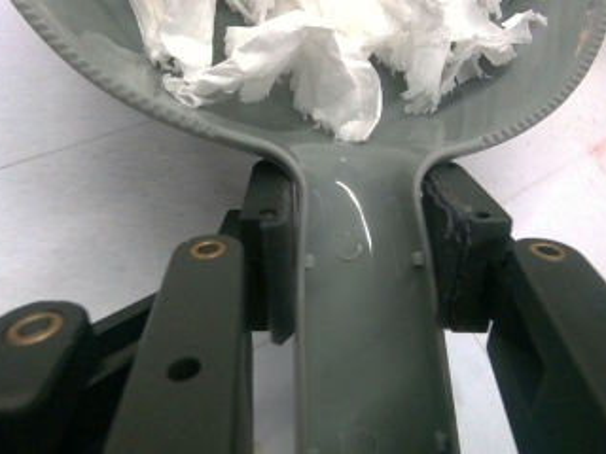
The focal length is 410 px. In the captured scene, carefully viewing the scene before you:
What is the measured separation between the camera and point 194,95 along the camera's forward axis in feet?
0.326

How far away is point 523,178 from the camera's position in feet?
0.564

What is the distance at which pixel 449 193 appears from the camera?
8.3cm

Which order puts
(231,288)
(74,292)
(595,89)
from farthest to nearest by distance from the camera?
1. (595,89)
2. (74,292)
3. (231,288)

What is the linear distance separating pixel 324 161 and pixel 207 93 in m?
0.034

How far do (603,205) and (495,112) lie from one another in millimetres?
114

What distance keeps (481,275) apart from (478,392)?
0.075m

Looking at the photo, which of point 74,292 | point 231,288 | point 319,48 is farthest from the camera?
point 74,292

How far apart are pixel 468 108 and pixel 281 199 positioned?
0.192 feet

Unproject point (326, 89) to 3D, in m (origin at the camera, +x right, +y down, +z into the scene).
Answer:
(0.006, -0.035, 0.105)

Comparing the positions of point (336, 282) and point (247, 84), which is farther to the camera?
point (247, 84)

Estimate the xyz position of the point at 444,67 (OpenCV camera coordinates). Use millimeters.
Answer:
(39, -44, 110)

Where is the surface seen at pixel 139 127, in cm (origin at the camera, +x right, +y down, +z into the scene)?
(-5.9, -3.6, 15.2)

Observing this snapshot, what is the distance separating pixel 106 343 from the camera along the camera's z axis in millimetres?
66

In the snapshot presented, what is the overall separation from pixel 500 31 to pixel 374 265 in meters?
0.079

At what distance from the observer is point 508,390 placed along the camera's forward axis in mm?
71

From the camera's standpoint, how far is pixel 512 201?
166 mm

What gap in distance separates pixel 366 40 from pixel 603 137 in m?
0.154

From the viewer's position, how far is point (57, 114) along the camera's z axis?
0.149m

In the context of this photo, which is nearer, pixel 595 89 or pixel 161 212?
pixel 161 212

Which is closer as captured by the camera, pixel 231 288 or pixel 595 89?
pixel 231 288

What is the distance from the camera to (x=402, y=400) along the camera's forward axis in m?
0.074

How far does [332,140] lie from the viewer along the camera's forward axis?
102 mm
